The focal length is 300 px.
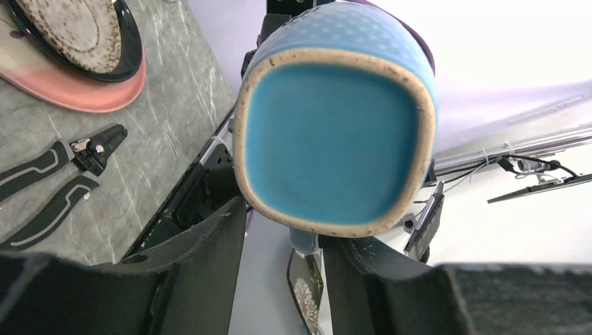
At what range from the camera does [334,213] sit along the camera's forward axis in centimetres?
9.3

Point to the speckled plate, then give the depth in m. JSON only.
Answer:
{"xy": [70, 31], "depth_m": 0.296}

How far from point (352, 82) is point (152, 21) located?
498mm

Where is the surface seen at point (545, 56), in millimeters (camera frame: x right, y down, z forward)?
(534, -240, 635)

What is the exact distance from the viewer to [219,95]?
608 millimetres

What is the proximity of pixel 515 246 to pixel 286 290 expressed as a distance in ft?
2.871

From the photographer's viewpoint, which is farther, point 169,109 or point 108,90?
point 169,109

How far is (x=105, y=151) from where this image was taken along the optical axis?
317mm

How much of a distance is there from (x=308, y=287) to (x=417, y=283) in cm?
78.3

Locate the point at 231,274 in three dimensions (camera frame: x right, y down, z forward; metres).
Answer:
(-0.024, 0.040, 0.114)

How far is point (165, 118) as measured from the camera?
0.434 m

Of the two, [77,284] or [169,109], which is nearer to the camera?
[77,284]

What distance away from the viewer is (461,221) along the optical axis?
1010 millimetres

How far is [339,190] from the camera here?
9.1 cm

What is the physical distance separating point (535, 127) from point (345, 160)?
33.82 inches

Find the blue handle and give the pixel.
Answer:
(307, 241)

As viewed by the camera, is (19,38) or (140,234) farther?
(140,234)

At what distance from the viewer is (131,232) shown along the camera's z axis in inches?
13.09

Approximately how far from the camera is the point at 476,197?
92.7 centimetres
